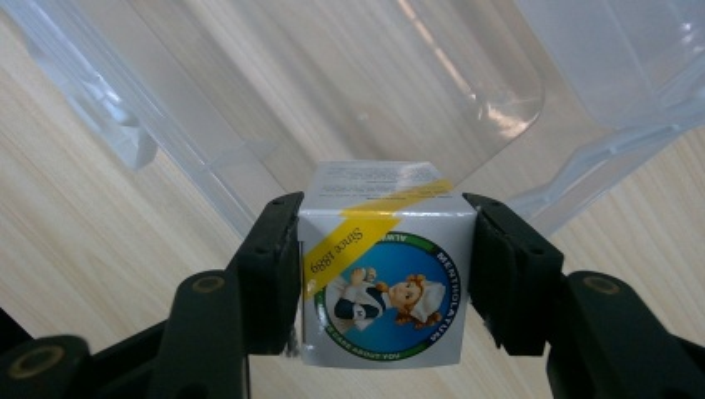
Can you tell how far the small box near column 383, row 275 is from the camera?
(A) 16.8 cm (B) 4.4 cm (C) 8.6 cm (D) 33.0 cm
C

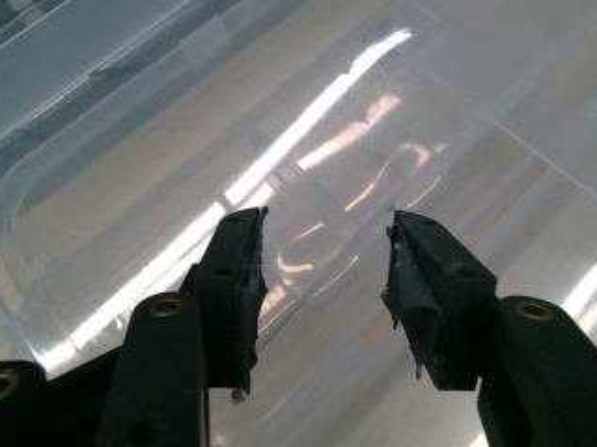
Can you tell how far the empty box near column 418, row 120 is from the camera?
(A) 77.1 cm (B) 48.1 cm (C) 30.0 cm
C

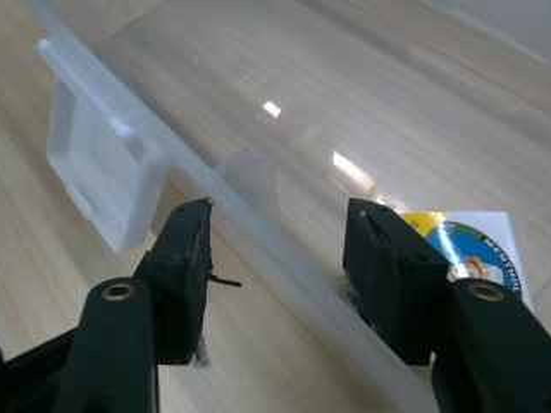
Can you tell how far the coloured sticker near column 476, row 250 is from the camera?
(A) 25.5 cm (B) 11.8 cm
B

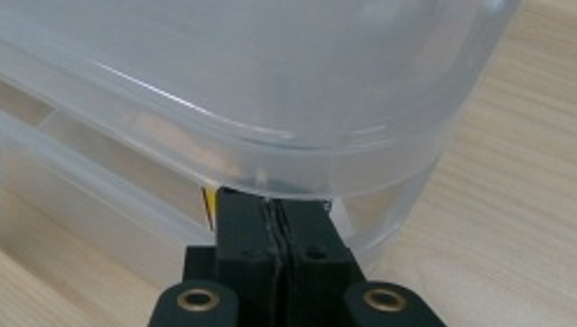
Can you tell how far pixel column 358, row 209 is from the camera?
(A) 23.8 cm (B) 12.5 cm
A

